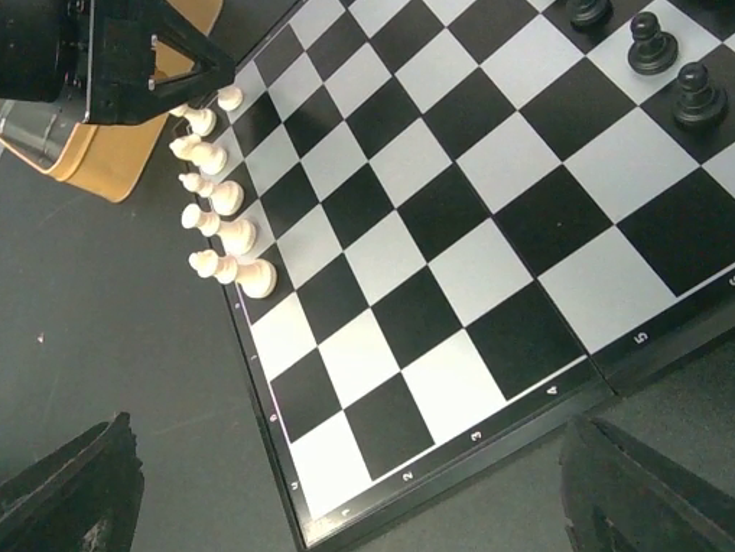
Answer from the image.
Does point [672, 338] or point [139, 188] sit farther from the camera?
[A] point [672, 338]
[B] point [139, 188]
[B] point [139, 188]
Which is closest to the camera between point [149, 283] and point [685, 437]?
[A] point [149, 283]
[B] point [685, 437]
[B] point [685, 437]
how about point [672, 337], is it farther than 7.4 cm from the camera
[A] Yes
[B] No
[A] Yes
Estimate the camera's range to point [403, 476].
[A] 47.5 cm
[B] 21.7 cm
[B] 21.7 cm
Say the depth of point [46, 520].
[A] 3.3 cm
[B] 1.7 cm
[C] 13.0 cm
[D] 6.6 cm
[D] 6.6 cm
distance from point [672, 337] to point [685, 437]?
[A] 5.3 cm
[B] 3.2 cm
[B] 3.2 cm
